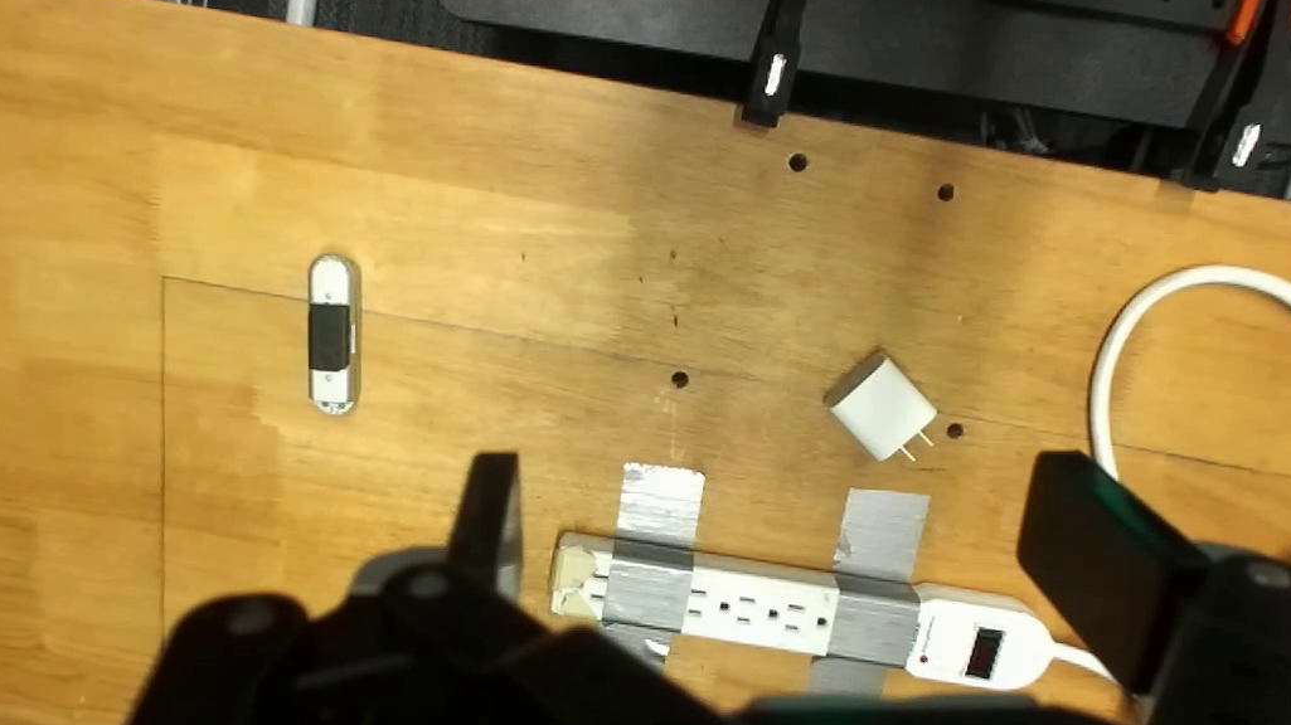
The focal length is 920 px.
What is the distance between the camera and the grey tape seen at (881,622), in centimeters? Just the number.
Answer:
53.1
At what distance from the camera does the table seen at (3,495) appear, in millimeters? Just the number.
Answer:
581
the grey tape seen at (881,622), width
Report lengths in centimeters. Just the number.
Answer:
4.7
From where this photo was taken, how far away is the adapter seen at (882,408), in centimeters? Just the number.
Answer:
50.5
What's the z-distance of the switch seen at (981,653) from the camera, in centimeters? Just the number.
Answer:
53.4
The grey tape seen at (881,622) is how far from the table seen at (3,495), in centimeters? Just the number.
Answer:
54.4
